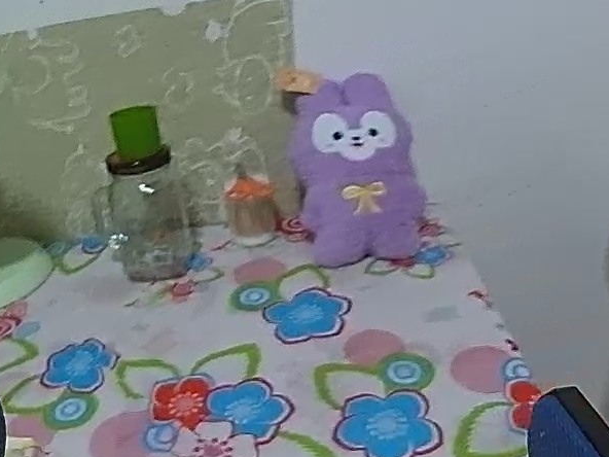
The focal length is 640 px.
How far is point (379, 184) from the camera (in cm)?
67.4
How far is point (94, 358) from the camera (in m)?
0.58
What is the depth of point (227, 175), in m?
0.81
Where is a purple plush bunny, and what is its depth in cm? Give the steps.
Pixel: (358, 176)
Edges: (298, 180), (413, 160)
Apparent size = sqrt((413 - 298)^2 + (180 - 160)^2) = 117 px
Physical size ≈ 13.1 cm
Distance from the camera = focal length * physical size / apparent size = 640 * 13.1 / 117 = 71.7 cm
